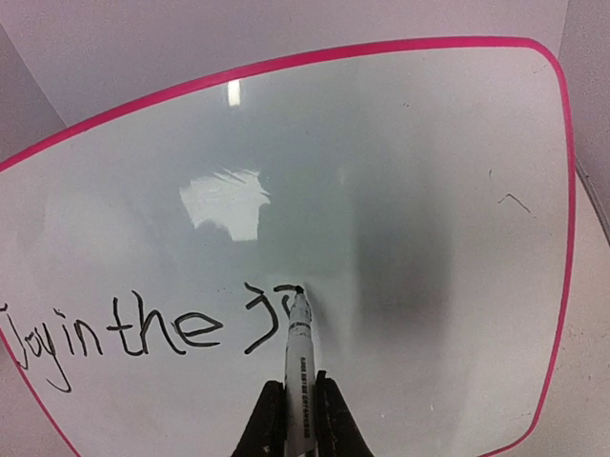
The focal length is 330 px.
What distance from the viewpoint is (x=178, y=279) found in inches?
6.54

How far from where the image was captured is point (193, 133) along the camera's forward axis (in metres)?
0.15

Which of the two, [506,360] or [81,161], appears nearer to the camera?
[81,161]

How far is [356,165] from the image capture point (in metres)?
0.15

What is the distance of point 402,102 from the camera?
0.14 meters

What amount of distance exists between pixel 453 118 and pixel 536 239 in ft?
0.27

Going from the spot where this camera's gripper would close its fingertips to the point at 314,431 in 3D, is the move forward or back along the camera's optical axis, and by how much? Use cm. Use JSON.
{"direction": "back", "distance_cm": 2.6}

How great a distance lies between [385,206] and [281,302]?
0.233 ft

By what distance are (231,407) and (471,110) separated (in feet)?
0.71

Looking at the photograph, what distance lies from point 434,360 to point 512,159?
4.72 inches

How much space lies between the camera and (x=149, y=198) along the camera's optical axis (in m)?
0.15

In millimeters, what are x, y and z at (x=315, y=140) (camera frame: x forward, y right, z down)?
(145, 8, -41)

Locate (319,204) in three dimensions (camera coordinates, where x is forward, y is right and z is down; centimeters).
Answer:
(15.2, 1.0, -1.3)

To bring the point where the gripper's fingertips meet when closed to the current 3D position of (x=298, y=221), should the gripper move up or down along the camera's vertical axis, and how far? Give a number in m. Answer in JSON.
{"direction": "up", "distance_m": 0.056}

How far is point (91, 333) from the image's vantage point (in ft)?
0.59

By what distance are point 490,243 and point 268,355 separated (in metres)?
0.14

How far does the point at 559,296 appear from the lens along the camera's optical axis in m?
0.16

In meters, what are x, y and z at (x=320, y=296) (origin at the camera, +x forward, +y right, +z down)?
(0.164, 0.011, 0.033)

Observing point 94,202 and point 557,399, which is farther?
point 557,399

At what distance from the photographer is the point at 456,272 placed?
0.516ft

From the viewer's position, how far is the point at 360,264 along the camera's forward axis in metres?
0.16

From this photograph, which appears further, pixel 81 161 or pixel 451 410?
pixel 451 410

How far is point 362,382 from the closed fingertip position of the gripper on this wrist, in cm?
9.7

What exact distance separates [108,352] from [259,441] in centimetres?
17.3

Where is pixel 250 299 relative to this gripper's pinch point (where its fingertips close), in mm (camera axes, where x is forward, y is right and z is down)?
(73, -27, -16)
